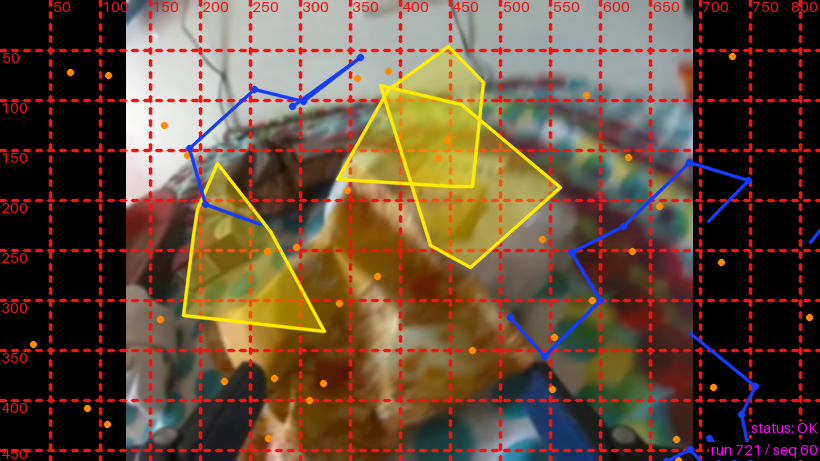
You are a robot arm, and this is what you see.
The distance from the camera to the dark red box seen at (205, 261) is 22cm.
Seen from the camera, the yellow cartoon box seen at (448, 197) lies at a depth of 18cm.
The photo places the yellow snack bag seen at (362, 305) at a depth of 12cm.
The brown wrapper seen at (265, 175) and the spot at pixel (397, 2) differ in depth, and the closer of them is the brown wrapper seen at (265, 175).
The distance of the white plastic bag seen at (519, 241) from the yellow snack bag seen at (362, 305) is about 7cm.
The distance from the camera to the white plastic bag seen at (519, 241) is 14cm.
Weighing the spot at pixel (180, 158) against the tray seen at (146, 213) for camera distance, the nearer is the tray seen at (146, 213).
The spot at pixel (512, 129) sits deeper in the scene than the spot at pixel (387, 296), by 16cm.
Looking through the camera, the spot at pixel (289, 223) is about 25cm away.
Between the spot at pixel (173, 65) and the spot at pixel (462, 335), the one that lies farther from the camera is the spot at pixel (173, 65).
